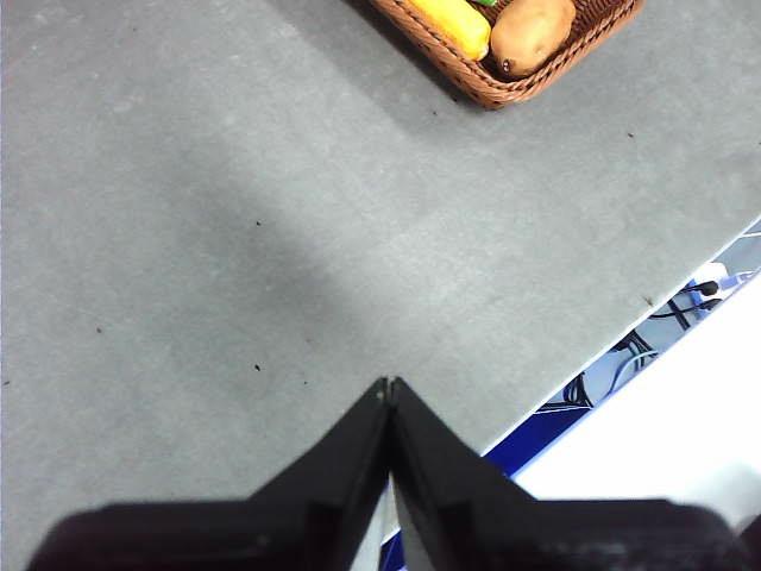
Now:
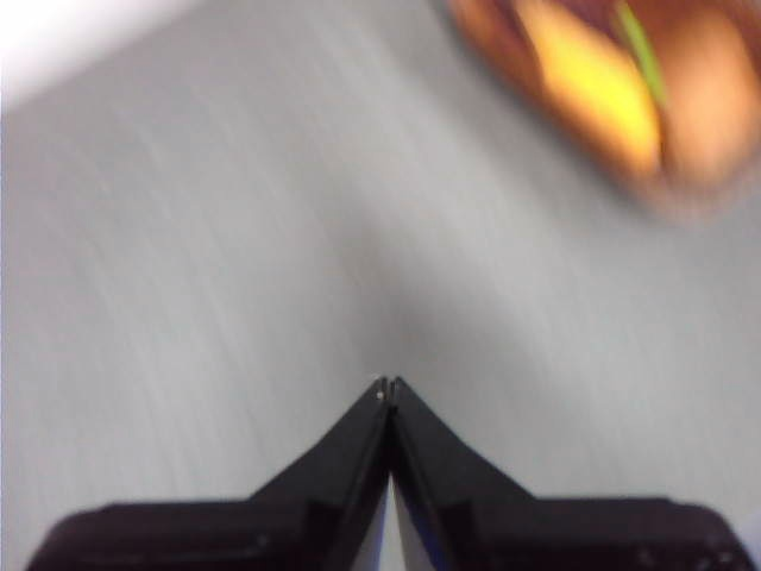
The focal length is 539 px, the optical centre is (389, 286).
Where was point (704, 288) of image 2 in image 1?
[523, 161]
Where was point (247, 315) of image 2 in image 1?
[72, 206]
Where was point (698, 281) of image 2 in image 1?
[518, 155]
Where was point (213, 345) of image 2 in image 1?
[34, 239]
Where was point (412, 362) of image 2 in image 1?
[260, 242]
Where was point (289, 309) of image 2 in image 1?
[121, 197]
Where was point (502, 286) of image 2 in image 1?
[346, 165]
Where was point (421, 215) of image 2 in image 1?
[261, 97]
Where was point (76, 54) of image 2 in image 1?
out of view
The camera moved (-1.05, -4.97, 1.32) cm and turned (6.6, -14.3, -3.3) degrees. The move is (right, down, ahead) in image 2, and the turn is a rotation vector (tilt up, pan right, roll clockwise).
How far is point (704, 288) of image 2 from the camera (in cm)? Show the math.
Same point in image 1: (523, 161)
Lens distortion: small
With the camera's turn undone = (523, 161) rotated by (-6.6, 14.3, 3.3) degrees = (680, 229)
Disparity in y = 229 - 288 = -59 px
Pixels from centre = 229 - 286 = -57 px
Depth = (focal length * move down - pixels from centre * move ahead) / disparity = (539 * (-4.97) - (-57) * 1.32) / (-59) = (-2678.83 - (-75.24)) / (-59) = -2603.59 / (-59) = 44.1 cm
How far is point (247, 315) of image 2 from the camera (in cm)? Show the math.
Same point in image 1: (72, 206)
Lens distortion: small
With the camera's turn undone = (72, 206) rotated by (-6.6, 14.3, 3.3) degrees = (238, 261)
Disparity in y = 261 - 315 = -54 px
Pixels from centre = 261 - 286 = -25 px
Depth = (focal length * move down - pixels from centre * move ahead) / disparity = (539 * (-4.97) - (-25) * 1.32) / (-54) = (-2678.83 - (-33)) / (-54) = -2645.83 / (-54) = 49.0 cm
